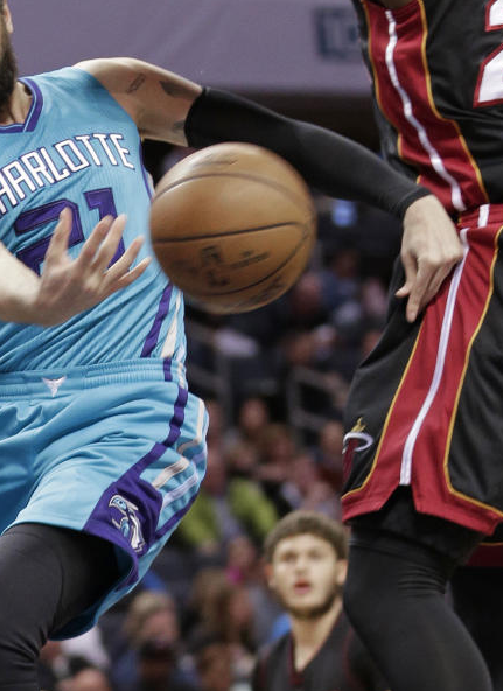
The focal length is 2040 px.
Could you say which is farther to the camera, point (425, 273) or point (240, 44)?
point (240, 44)

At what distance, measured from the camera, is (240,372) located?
18.2m

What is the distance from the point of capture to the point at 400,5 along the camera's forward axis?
4.42 metres

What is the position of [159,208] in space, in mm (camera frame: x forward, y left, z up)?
(4426, 200, 298)

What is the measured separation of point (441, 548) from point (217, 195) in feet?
2.91

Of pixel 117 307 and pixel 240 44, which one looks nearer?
pixel 117 307

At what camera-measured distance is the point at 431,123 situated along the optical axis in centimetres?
446

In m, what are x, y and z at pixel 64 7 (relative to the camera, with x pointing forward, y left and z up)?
(20.99, 1.92, 3.48)

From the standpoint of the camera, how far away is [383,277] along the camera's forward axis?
2066cm

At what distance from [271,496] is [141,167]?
10.9 meters

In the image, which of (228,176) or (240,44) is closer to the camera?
(228,176)

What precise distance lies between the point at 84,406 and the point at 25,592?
0.52 meters

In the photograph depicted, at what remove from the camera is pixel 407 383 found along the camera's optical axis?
14.1 feet

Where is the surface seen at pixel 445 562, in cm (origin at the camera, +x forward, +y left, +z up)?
(429, -41, -46)

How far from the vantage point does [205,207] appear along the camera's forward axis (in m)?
4.36

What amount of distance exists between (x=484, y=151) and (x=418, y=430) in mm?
656

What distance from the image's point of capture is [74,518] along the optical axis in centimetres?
425

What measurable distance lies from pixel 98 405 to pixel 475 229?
0.91 meters

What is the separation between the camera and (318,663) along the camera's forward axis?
7230 millimetres

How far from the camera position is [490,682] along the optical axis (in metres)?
4.33

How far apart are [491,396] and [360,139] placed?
23148 millimetres
